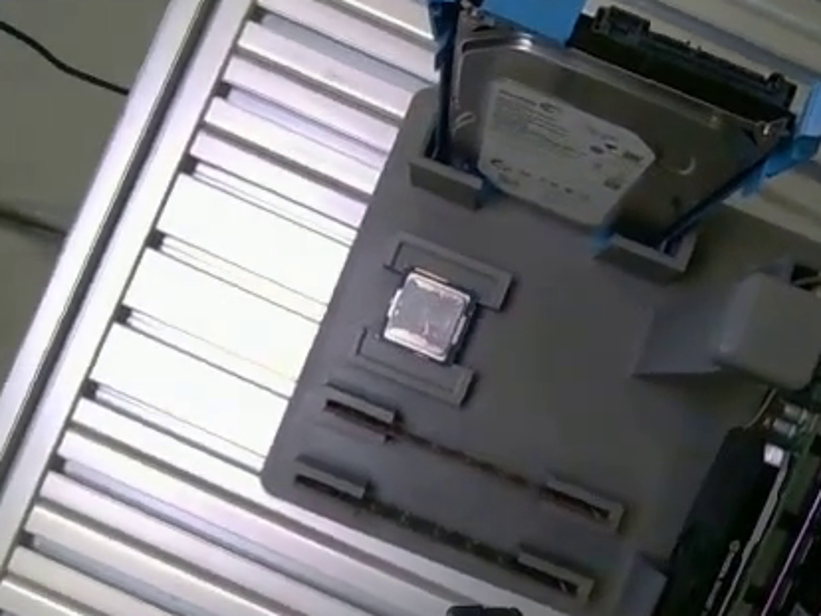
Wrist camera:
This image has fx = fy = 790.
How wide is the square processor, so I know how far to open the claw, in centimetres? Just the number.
3.6
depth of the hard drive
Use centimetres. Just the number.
24.8
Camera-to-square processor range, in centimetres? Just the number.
35.5
